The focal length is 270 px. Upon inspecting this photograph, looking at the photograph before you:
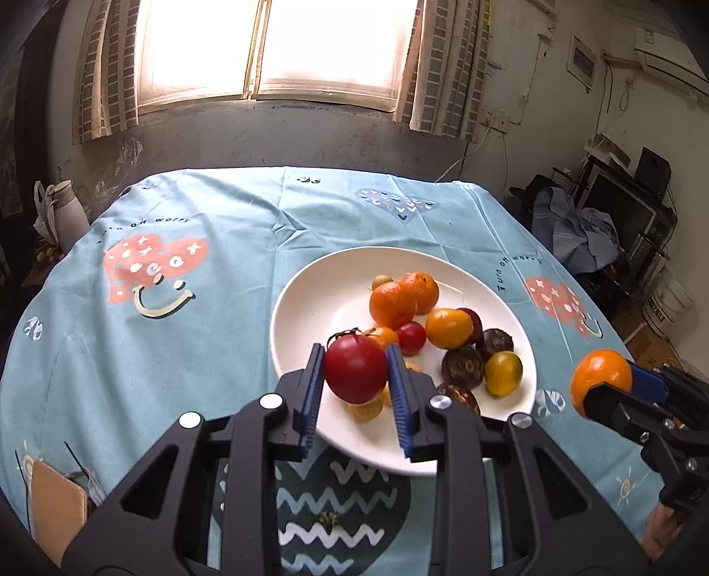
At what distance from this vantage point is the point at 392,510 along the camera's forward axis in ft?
0.465

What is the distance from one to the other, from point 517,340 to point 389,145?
38.44 inches

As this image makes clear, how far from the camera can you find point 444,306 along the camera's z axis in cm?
30.6

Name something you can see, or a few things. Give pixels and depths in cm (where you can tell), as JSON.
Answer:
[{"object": "green stalk", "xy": [354, 331]}, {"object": "wide white ceramic plate", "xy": [309, 283], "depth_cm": 27.0}, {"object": "pale blue printed tablecloth", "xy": [185, 212], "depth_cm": 36.9}, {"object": "small dry stalk scrap", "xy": [328, 517]}]

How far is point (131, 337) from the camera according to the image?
19.2 centimetres

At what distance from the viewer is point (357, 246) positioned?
1.224ft

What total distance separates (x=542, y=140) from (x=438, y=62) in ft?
2.635

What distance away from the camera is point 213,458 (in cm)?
6.4

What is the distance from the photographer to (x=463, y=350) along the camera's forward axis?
0.228 meters

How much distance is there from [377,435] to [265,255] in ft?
0.787

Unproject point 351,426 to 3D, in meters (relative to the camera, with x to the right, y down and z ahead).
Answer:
(-0.002, 0.109, 0.184)

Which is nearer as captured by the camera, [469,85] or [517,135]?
[469,85]

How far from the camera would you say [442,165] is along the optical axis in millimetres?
1079

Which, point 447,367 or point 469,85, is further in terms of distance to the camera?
point 469,85

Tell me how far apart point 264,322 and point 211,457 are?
0.634ft

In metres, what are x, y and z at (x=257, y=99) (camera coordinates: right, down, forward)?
(-0.348, -0.654, 0.775)

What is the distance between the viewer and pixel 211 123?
2.627 ft

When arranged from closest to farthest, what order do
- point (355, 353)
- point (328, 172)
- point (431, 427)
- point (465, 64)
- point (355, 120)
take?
1. point (431, 427)
2. point (355, 353)
3. point (328, 172)
4. point (465, 64)
5. point (355, 120)
